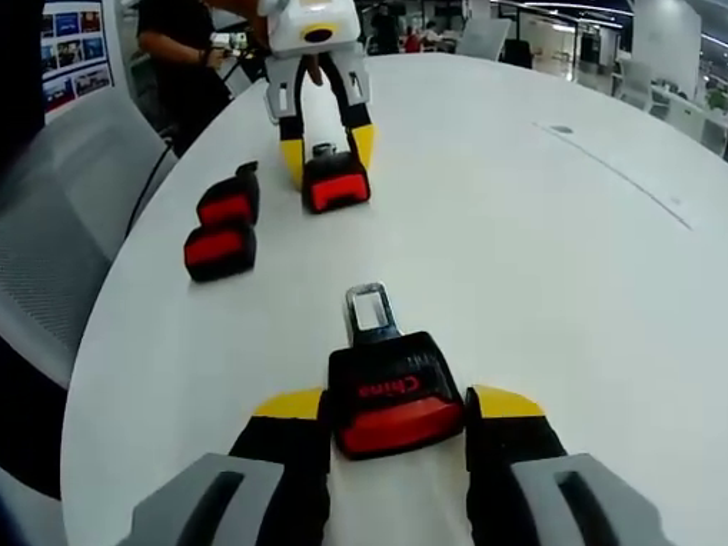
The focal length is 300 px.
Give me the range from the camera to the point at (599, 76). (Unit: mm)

3094 millimetres.

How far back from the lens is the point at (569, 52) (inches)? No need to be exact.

136 inches.

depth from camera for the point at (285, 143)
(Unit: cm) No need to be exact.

25 centimetres.

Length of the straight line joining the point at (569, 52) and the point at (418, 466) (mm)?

6492 millimetres.

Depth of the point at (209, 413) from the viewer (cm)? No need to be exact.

13 centimetres.

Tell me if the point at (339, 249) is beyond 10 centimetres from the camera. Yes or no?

Yes.

